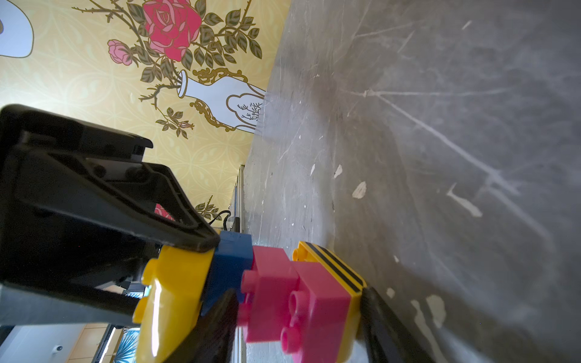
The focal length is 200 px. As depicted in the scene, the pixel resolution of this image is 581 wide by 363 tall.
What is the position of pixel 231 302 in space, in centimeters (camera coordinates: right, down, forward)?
(-2.8, 4.7, 8.7)

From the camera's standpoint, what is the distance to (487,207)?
7.0cm

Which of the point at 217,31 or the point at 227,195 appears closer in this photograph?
the point at 217,31

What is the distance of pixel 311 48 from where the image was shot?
10.96 inches

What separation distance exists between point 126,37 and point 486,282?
0.711 metres

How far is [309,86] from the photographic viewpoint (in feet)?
0.848

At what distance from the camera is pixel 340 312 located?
0.285 ft

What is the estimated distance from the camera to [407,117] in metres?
0.107

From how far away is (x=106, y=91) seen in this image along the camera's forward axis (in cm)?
53.1

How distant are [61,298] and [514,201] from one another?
195 millimetres

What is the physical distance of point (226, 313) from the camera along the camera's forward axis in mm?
82

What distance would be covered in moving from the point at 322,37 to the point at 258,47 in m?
0.359

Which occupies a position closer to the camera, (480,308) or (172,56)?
(480,308)

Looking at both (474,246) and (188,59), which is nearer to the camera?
(474,246)

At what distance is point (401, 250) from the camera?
9.7 centimetres

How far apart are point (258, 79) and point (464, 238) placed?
0.606 metres

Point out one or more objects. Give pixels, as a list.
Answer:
- rounded yellow oblong brick (175, 283)
- blue square brick (231, 261)

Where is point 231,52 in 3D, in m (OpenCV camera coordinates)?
(-0.171, -0.317, 0.534)
